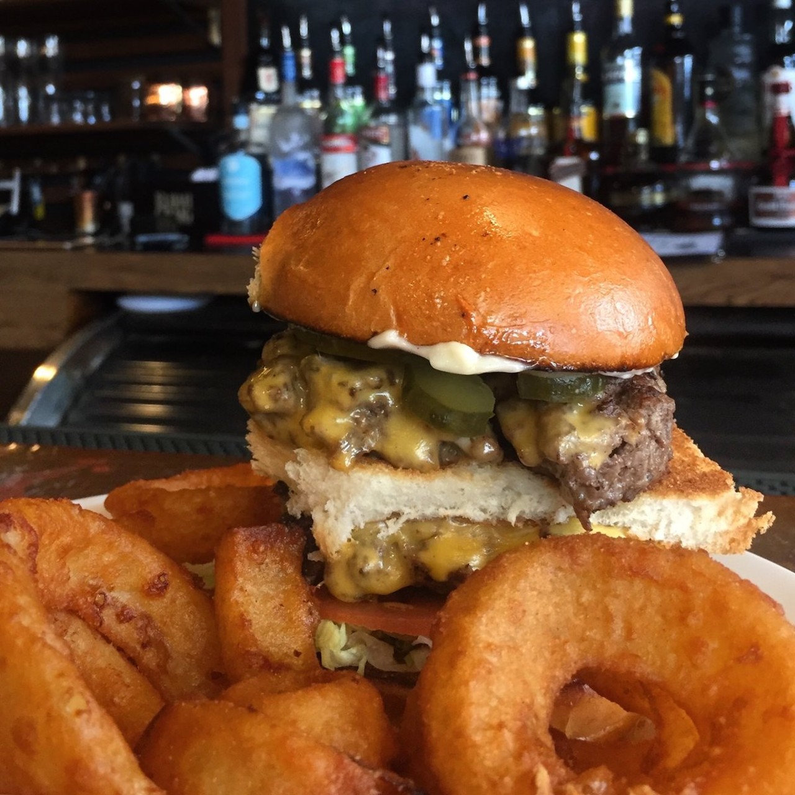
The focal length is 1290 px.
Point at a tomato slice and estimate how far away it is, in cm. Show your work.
Location: (383, 613)
Edges: (318, 608), (436, 616)
Size in the image = √((436 − 318)² + (616 − 608)²) = 118 px
True size ≈ 3.0 cm
Distance = focal length × true size ÷ size in the image = 1290 × 3.0 ÷ 118 = 32.8 cm
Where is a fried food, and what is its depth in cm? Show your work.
Location: (194, 508)
Edges: (114, 517), (278, 499)
Size in the image = √((278 − 114)² + (517 − 499)²) = 165 px
True size ≈ 4.4 cm
Distance = focal length × true size ÷ size in the image = 1290 × 4.4 ÷ 165 = 34.4 cm
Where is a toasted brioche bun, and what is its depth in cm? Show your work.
Location: (510, 497)
Edges: (252, 465), (769, 517)
Size in the image = √((769 − 252)² + (517 − 465)²) = 520 px
True size ≈ 13.0 cm
Distance = focal length × true size ÷ size in the image = 1290 × 13.0 ÷ 520 = 32.2 cm
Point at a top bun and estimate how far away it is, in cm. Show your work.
Location: (471, 269)
Edges: (264, 240), (681, 304)
Size in the image = √((681 − 264)² + (304 − 240)²) = 422 px
True size ≈ 10.0 cm
Distance = focal length × true size ÷ size in the image = 1290 × 10.0 ÷ 422 = 30.6 cm
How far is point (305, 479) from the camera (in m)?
0.325
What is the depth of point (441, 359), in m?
0.298
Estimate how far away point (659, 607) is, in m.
0.281
